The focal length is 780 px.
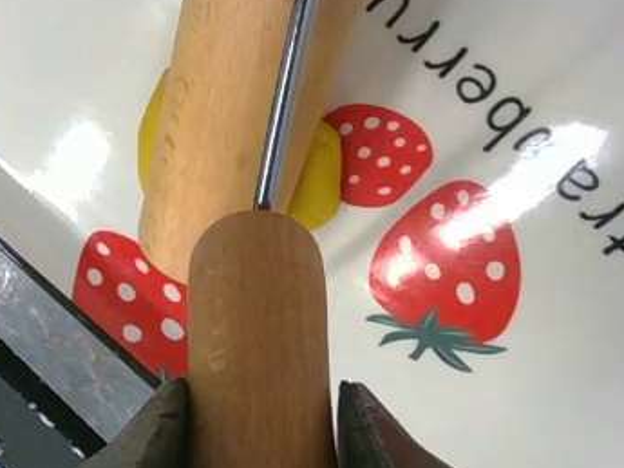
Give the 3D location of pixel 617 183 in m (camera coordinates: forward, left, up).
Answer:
(0.213, -0.081, 0.013)

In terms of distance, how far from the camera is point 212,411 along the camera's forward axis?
0.125 m

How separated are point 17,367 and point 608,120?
0.879ft

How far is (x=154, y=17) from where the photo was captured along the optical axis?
24.1 centimetres

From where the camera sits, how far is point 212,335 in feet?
0.457

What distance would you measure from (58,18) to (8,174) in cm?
6.7

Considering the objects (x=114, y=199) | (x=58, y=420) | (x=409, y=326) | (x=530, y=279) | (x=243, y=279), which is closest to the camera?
(x=243, y=279)

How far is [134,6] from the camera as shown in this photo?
0.242 m

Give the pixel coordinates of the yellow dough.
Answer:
(315, 176)

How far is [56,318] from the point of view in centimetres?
32.1

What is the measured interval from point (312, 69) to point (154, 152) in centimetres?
5.0

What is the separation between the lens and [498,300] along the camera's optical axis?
9.46 inches

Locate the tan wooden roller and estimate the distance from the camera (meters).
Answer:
(234, 62), 0.178 meters

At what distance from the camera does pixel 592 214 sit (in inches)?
8.62

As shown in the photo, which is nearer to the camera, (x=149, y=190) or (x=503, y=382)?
(x=149, y=190)

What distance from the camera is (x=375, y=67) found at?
0.223 m

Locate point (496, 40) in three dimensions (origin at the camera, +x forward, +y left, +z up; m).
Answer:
(0.209, -0.047, 0.049)

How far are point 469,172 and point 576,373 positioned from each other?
0.237 ft

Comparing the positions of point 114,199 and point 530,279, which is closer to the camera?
point 530,279
